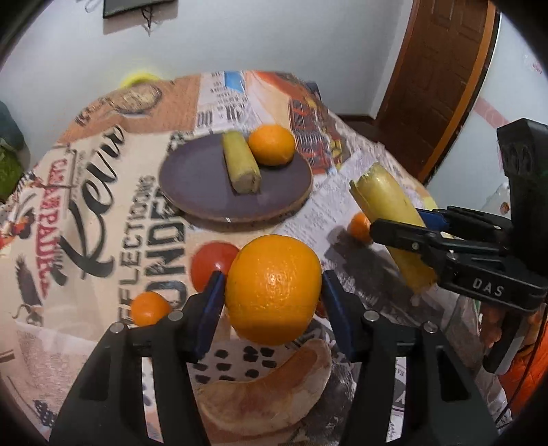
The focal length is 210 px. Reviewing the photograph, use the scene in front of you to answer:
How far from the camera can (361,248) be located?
220mm

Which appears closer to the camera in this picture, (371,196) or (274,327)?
(274,327)

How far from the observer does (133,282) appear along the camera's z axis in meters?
0.15

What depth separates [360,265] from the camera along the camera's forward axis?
205mm

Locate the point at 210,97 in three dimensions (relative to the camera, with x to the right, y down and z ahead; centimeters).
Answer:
(-14.3, -27.4, 39.6)

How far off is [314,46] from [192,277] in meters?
1.62

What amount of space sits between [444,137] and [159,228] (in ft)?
4.38

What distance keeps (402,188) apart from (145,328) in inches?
14.78

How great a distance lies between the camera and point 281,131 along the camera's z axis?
0.27 meters

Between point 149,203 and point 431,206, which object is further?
point 431,206

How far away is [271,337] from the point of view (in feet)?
0.31

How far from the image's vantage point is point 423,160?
1.53 meters

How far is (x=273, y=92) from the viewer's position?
412 millimetres

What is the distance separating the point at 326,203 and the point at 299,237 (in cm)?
6.9

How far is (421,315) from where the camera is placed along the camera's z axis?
0.17 m

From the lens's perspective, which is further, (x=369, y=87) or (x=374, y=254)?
(x=369, y=87)

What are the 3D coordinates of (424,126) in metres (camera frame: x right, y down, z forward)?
(1.349, -0.850, 1.393)

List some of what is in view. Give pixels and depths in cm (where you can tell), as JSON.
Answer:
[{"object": "wooden door", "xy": [442, 79]}, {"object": "orange", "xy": [271, 145], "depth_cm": 25.6}, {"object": "red tomato", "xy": [214, 264], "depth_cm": 14.2}, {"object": "dark purple plate", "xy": [206, 185], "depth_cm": 24.0}, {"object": "pale wooden crescent dish", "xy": [267, 395], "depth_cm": 10.4}]
